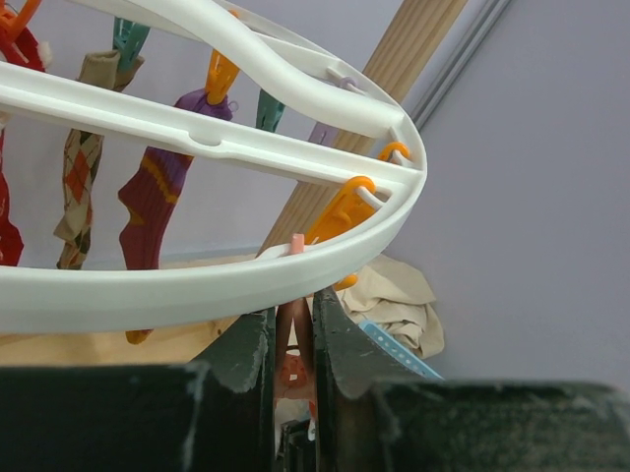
Question: Taking depth into account, what's the distance between the surface at (x=220, y=232) and the surface at (x=308, y=29) (inches)?
Answer: Close to 16 in.

Question: How far away does the orange peg @ (x=295, y=369) sit from the point where this was shot (inches)?
Answer: I'd say 5 in.

Question: How far from the camera would you say the surface at (x=569, y=371) is (inches)?
Answer: 29 in, roughly.

Question: How far back from the lens is the surface at (x=322, y=232) (inches)?
Answer: Estimated at 7 in.

Question: Check whether the surface at (x=193, y=52) lies at a greater depth than the surface at (x=597, y=434). Yes or no?
Answer: Yes.

Question: Measure the straight-line distance from the orange peg @ (x=295, y=369) to the surface at (x=597, y=434). In inches, please.
Answer: I'd say 4 in.

Question: Can you tell me whether the surface at (x=42, y=317) or the surface at (x=220, y=232) is closer to the camera?
Answer: The surface at (x=42, y=317) is closer.

